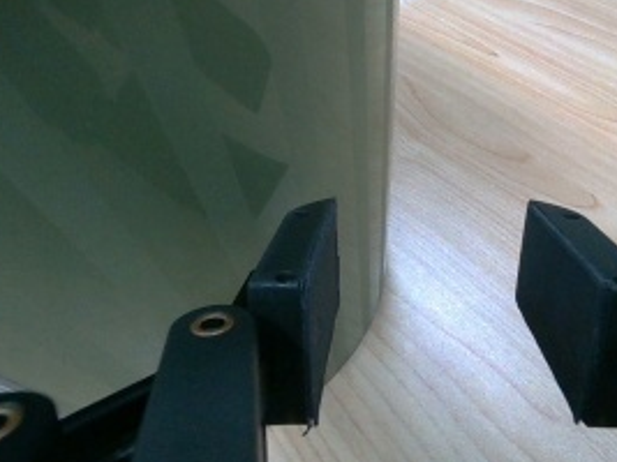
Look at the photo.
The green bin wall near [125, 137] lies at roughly 9.2 centimeters from the camera.
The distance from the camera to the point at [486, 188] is 23.7 centimeters.
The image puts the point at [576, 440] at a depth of 16.1 centimeters.
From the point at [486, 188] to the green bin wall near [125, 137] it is 18.8 centimeters.
